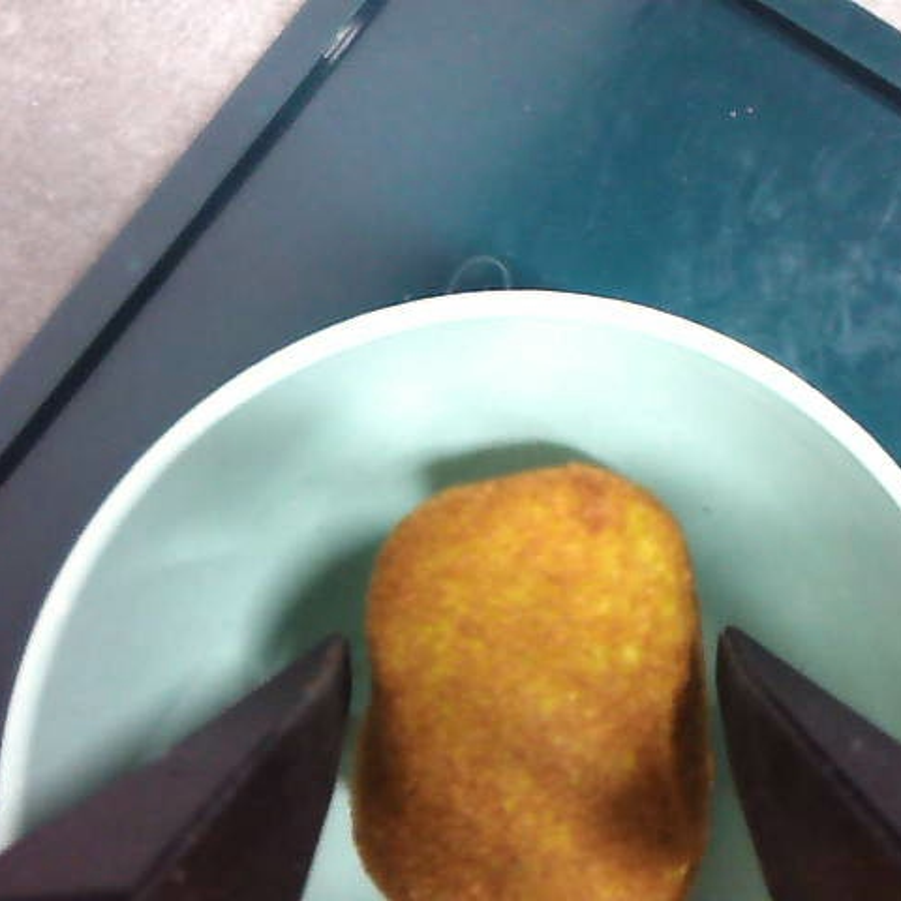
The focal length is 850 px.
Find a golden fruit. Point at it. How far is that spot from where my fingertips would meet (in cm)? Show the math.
Where the fingertips would meet: at (542, 656), depth ≈ 12.3 cm
Golden fruit: at (532, 751), depth ≈ 11.4 cm
Forward = object depth - fingertip depth = 11.4 - 12.3 = -0.9 cm
Right of the fingertips ≈ -0.2 cm
Down from the fingertips ≈ 1.1 cm
Distance = sqrt(forward^2 + right^2 + down^2) = sqrt((-0.9)^2 + (-0.2)^2 + 1.1^2) = 1.4 cm
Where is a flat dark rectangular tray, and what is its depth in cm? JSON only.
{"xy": [672, 169], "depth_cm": 18.0}
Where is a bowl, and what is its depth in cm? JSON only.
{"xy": [166, 545], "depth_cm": 11.4}
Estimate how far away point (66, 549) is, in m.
0.160
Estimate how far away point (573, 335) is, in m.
0.117
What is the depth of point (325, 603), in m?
0.154
